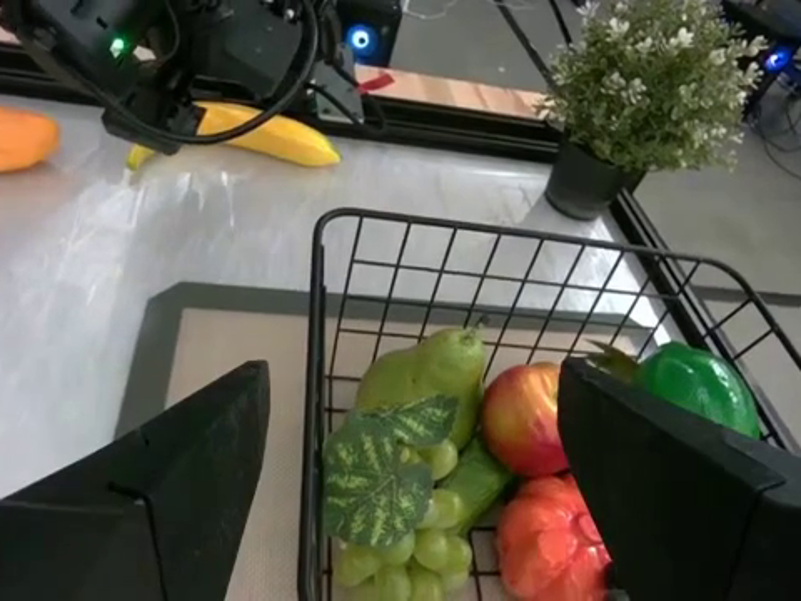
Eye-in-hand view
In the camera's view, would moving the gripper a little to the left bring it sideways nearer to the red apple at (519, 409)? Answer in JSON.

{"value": "no"}

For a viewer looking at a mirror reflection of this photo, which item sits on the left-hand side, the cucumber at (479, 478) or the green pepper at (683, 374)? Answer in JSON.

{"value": "the green pepper"}

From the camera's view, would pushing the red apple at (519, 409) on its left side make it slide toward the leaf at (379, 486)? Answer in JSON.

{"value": "no"}

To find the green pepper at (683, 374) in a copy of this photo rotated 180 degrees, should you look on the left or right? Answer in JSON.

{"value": "left"}

